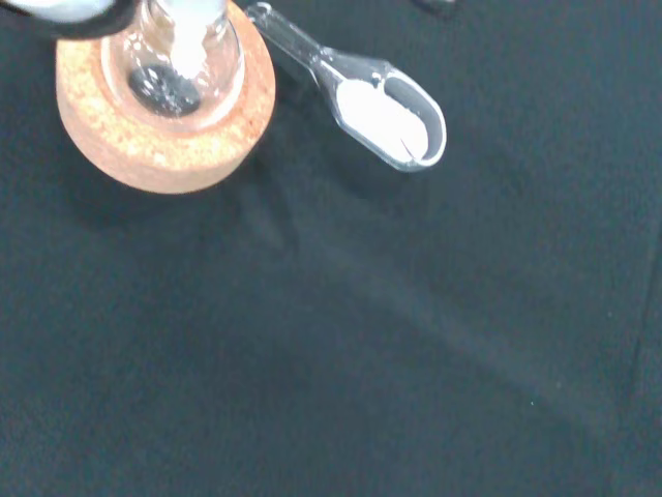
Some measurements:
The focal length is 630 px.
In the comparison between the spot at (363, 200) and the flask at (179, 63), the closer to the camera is the flask at (179, 63).
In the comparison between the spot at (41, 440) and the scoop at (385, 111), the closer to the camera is the spot at (41, 440).
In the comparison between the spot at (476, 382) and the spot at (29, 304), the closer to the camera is the spot at (29, 304).
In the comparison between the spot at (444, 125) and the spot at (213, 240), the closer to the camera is the spot at (213, 240).
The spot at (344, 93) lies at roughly 284 millimeters from the camera.
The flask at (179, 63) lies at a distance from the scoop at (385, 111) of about 104 millimeters.
